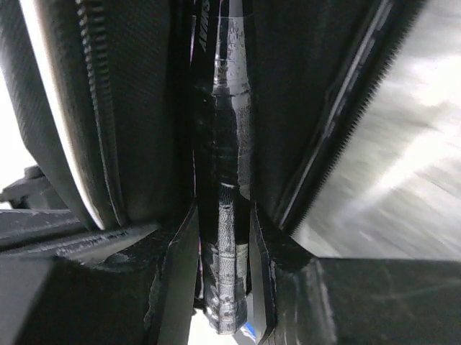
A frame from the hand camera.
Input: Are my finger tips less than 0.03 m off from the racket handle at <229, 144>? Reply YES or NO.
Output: NO
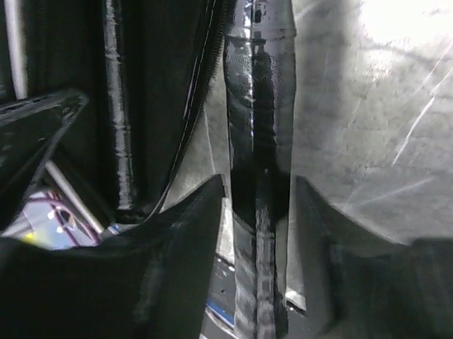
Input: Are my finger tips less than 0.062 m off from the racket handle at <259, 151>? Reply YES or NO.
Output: YES
